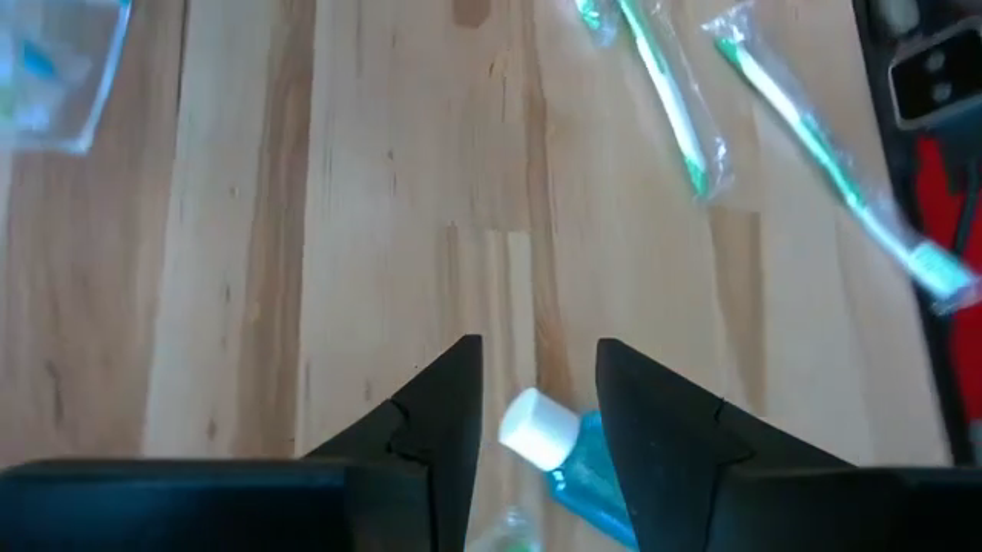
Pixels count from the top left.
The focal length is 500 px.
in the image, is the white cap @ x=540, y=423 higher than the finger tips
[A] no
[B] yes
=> [A] no
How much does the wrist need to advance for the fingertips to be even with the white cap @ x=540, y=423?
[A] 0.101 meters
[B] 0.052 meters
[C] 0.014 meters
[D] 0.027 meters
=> [B] 0.052 meters
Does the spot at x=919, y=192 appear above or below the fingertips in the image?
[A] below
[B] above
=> [B] above
